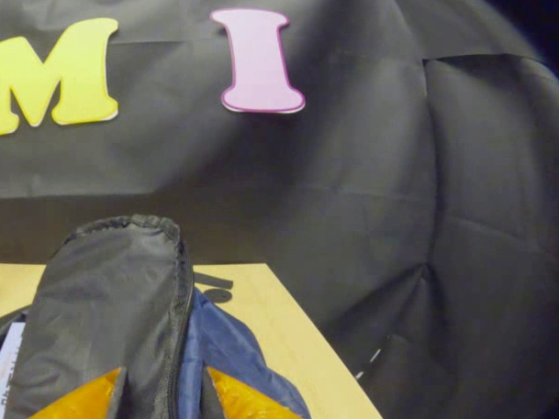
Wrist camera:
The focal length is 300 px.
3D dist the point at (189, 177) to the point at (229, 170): 8.2 cm.
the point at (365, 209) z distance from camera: 69.8 cm.
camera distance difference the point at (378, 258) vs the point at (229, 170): 13.7 cm.
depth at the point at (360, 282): 74.1 cm.
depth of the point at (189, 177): 58.0 cm.
